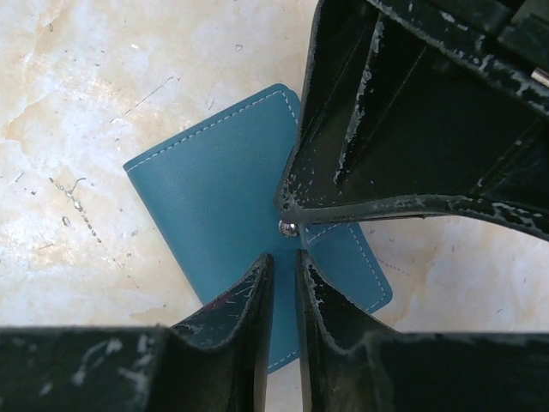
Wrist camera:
Of pixel column 259, row 152 and pixel column 169, row 263, the camera is farther from pixel column 169, row 263.
Of pixel column 345, row 53 and pixel column 148, row 246, the camera is farther from pixel column 148, row 246.
distance from pixel column 261, row 99 to pixel column 148, row 246 is roughly 79 mm
Pixel column 261, row 99 has a depth from the camera of 141 mm.
Pixel column 189, row 21 is at a depth of 158 mm.
